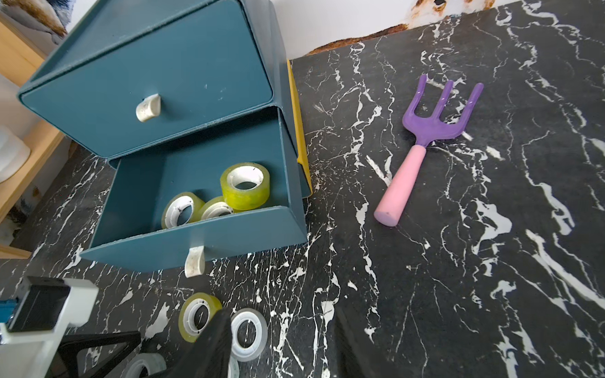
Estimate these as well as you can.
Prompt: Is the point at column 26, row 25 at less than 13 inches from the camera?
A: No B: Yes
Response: A

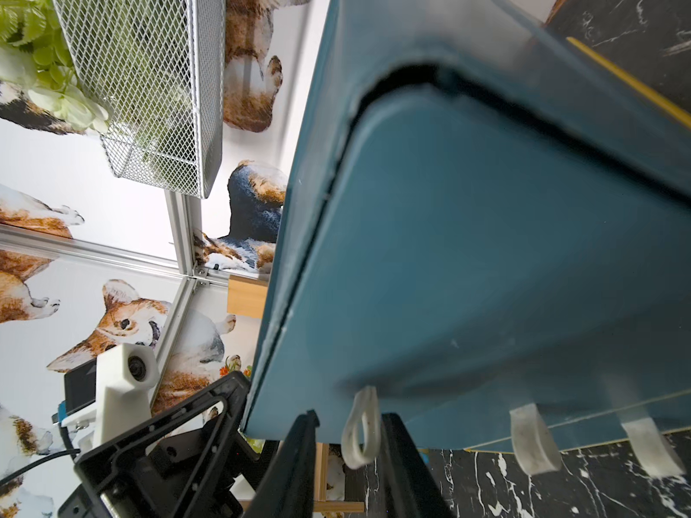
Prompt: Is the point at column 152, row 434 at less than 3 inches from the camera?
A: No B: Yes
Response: A

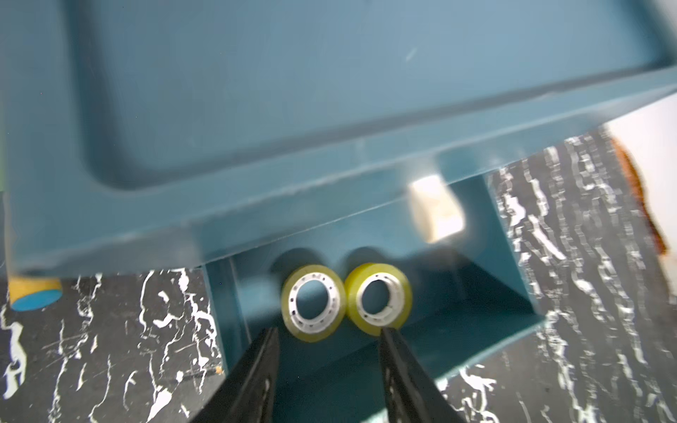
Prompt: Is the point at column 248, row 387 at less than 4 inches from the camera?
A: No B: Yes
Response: B

